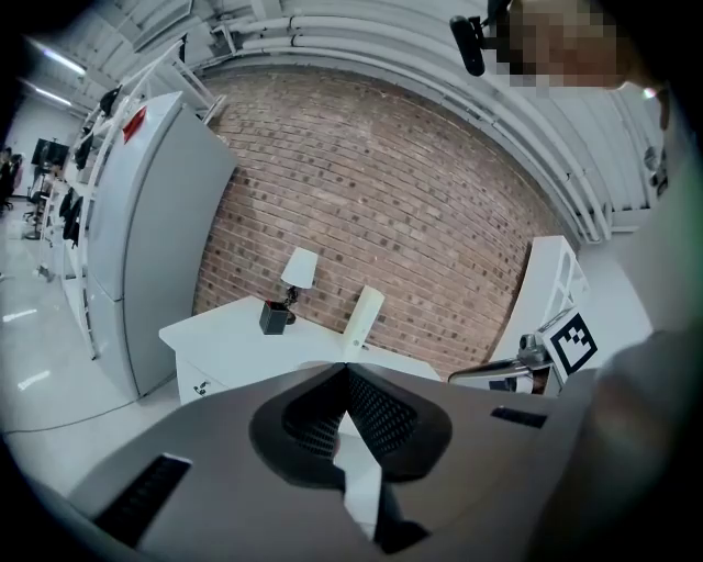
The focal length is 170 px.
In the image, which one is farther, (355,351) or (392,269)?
(392,269)

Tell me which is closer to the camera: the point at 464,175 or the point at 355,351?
the point at 355,351

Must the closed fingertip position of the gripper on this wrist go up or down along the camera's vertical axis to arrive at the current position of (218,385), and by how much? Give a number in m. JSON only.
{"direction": "down", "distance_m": 0.271}

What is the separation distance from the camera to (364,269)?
929 millimetres

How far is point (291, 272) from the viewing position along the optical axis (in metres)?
0.75

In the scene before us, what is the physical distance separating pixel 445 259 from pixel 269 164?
4.036ft

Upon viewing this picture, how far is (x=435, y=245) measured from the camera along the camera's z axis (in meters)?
0.93

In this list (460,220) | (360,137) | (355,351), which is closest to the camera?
(355,351)

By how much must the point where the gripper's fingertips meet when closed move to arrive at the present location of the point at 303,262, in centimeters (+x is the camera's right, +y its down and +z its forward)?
(-22.6, -14.0, 64.7)

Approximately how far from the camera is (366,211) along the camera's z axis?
0.89 meters

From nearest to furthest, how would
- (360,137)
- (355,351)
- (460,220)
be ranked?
1. (355,351)
2. (360,137)
3. (460,220)

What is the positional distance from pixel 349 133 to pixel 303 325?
1.18 metres

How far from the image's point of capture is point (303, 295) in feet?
3.07

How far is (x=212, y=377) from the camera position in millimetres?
334

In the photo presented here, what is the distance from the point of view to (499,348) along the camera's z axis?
3.111ft

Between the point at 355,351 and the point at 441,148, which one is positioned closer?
the point at 355,351

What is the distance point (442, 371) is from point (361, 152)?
1.58 metres

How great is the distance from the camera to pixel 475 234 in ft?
3.04

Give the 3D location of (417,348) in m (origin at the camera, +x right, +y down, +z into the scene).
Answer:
(0.448, 0.445, 1.005)

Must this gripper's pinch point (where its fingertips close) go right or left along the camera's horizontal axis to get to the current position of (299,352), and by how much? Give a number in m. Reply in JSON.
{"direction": "left", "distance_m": 0.213}

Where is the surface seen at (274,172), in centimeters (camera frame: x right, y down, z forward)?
(-45.4, -65.0, 83.4)

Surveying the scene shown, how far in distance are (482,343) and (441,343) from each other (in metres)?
0.41

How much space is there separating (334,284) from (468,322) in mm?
960

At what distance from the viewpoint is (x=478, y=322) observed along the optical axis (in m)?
1.01

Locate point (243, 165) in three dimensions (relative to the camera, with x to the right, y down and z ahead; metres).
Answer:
(-0.676, -0.738, 0.812)

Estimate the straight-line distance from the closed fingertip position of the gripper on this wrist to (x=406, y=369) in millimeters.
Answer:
889

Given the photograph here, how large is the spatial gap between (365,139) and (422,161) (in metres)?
0.38
